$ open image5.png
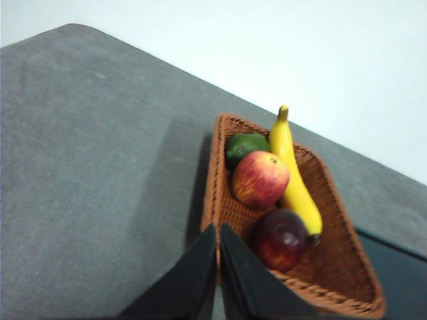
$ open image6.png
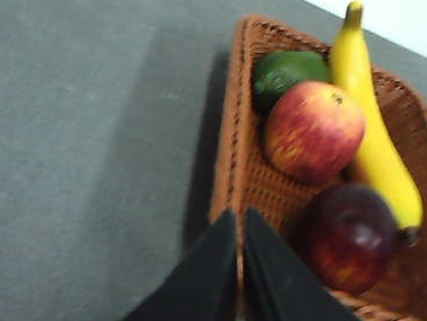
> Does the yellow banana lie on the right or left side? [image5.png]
right
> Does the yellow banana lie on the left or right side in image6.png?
right
